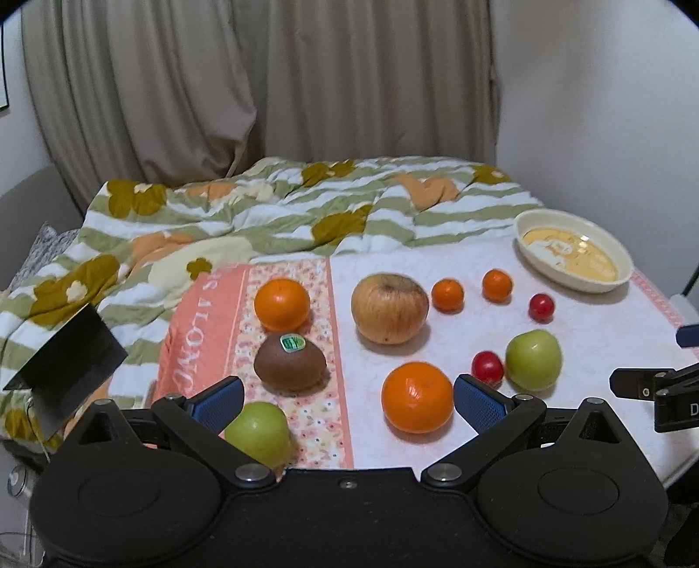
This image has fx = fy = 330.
Question: Compared with the kiwi at <289, 361>, is the surface at <405, 261> closer to the camera?
Answer: no

Question: Compared with the surface at <242, 220>, is the surface at <444, 389> closer to the camera?
Answer: yes

Question: Compared with the surface at <520, 522>, is the surface at <165, 183> closer to the camera?
Answer: no

Question: Compared with the surface at <593, 491>, is the surface at <568, 130> closer to the camera?
Answer: no

Question: Measure the straight-line distance from the kiwi at <289, 361> to the surface at <405, 261>. Give it in cm.
Answer: roughly 22.2 cm

Question: how far between the surface at <568, 130> and the surface at <520, 522>
Give it in cm.
Answer: roughly 126.6 cm

